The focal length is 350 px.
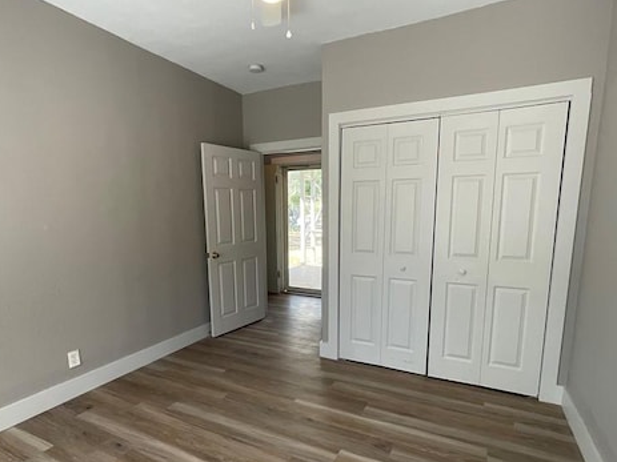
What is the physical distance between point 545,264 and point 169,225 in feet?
9.79

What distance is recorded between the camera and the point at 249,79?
3.68 m

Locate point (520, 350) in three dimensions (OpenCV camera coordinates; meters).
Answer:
(1.48, 0.85, 2.44)

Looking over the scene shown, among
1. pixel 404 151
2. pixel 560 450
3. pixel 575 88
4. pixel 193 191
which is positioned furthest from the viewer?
pixel 193 191

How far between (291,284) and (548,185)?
432 centimetres

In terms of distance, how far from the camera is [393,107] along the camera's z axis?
2713mm

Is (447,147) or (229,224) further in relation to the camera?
(229,224)

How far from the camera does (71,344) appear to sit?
241cm

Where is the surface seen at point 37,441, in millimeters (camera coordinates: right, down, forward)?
(-1591, 1240, 1915)

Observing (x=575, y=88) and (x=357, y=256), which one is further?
(x=357, y=256)

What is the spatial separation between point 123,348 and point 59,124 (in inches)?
67.7

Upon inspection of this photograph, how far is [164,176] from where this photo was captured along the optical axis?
3.17 meters

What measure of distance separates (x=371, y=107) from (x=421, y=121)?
397 mm

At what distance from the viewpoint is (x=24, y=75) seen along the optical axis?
222cm

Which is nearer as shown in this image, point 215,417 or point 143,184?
point 215,417

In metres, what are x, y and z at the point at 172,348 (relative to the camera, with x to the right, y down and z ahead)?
(-1.29, 1.12, 3.20)

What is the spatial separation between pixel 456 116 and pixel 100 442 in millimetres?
3079

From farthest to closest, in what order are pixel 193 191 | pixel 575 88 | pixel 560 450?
pixel 193 191 → pixel 575 88 → pixel 560 450

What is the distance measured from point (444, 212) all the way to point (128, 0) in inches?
98.5

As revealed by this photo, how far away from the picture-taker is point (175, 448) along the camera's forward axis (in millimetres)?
1872

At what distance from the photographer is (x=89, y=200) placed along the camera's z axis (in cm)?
256

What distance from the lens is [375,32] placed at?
2.77 m

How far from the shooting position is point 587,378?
77.1 inches
